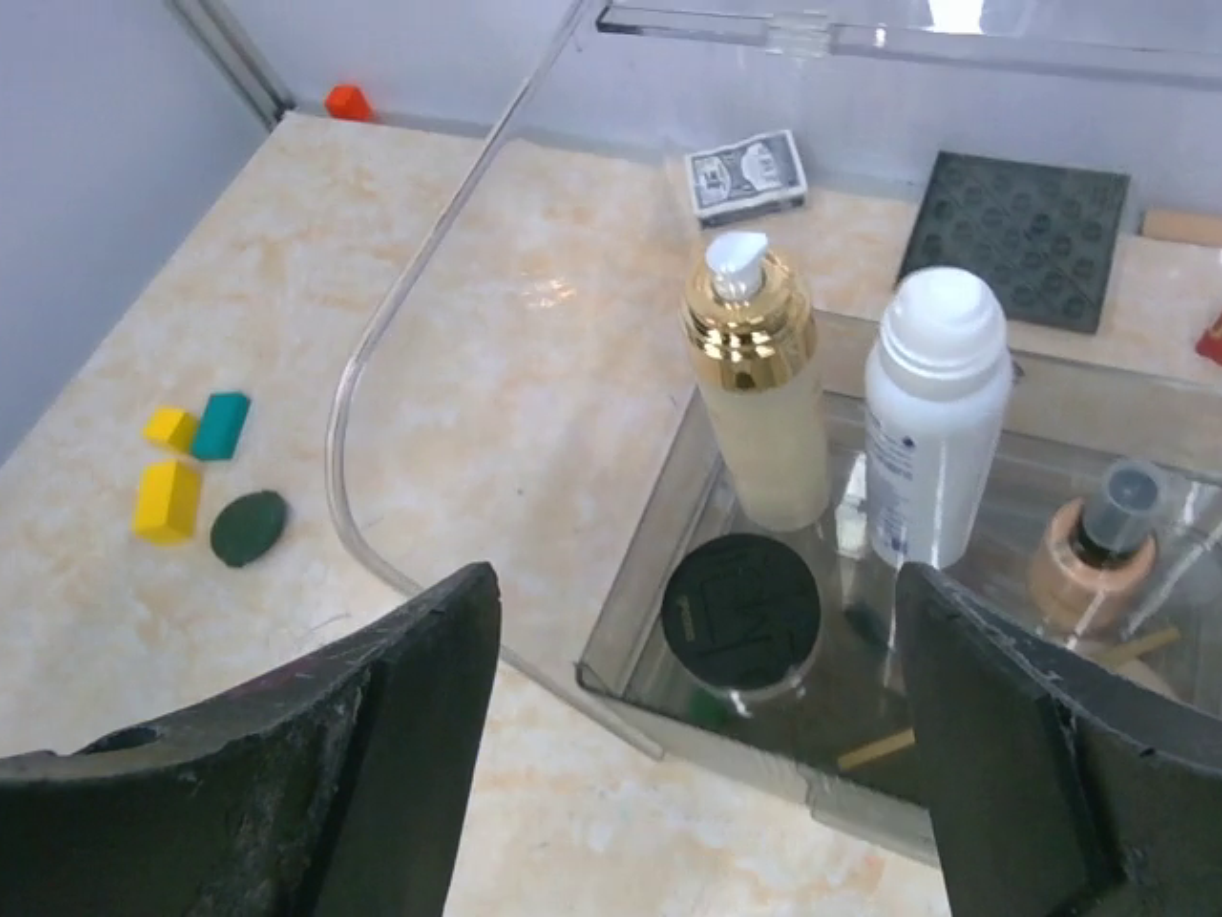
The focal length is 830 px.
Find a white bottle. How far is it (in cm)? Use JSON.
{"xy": [936, 442], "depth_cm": 24.8}
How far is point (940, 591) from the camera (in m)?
0.126
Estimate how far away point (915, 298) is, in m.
0.223
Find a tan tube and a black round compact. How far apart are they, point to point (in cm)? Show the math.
Tan tube: at (1093, 554), depth: about 27.8 cm
Black round compact: at (739, 606), depth: about 32.2 cm
Gap across the image: about 12.1 cm
Depth gap = 32.2 - 27.8 = 4.4 cm
Distance = sqrt(gap across the image^2 + depth gap^2) = sqrt(12.1^2 + 4.4^2) = 12.9 cm
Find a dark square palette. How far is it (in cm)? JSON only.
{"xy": [1018, 216], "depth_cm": 55.3}
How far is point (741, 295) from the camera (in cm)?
24.4
